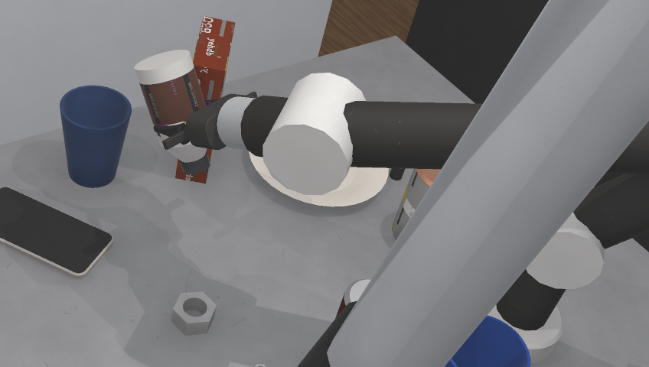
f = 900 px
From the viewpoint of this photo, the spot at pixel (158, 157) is 108 cm away.
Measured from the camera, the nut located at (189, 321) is 89 cm away.
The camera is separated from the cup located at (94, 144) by 96 cm.
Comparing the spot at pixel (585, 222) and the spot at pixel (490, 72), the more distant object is the spot at pixel (490, 72).
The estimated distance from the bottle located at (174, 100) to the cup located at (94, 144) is 13 cm.
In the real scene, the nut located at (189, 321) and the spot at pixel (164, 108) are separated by 21 cm, point to point.
